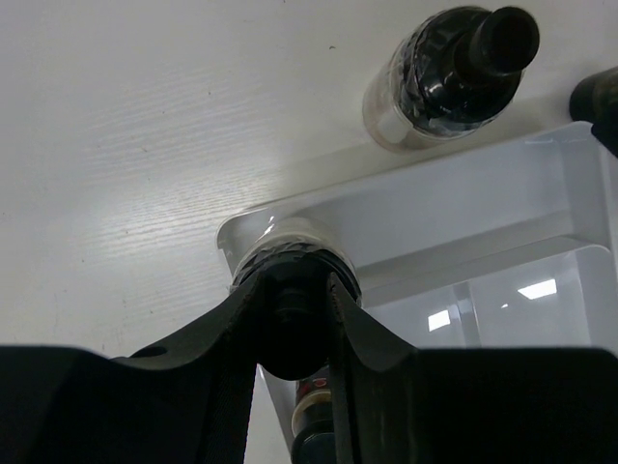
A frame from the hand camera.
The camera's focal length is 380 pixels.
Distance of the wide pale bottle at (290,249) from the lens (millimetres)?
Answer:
169 millimetres.
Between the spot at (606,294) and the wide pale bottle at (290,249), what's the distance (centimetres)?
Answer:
29.2 centimetres.
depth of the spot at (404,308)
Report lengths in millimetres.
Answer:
304 millimetres.
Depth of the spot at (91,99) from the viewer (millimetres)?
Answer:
277 millimetres.
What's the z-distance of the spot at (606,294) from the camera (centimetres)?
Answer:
30.8 centimetres.
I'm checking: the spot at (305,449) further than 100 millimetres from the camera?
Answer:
Yes.
